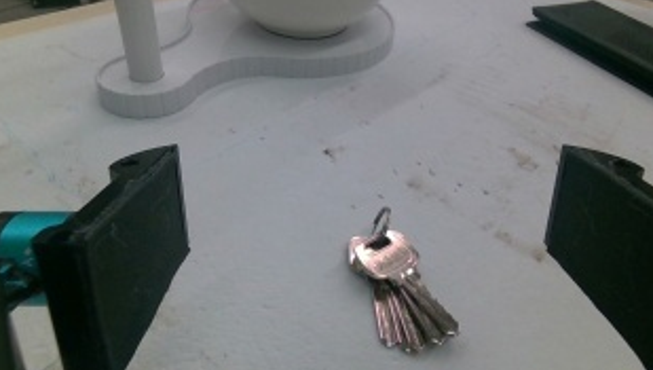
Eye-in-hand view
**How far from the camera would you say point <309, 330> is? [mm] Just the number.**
176

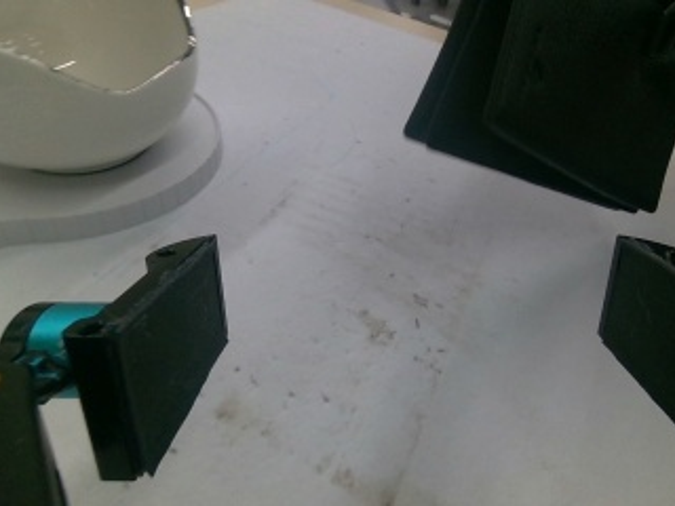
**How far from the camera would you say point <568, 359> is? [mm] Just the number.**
219

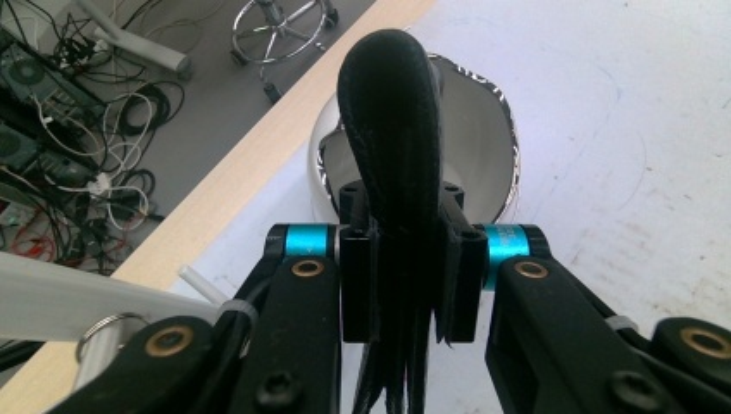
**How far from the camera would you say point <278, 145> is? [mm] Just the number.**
373

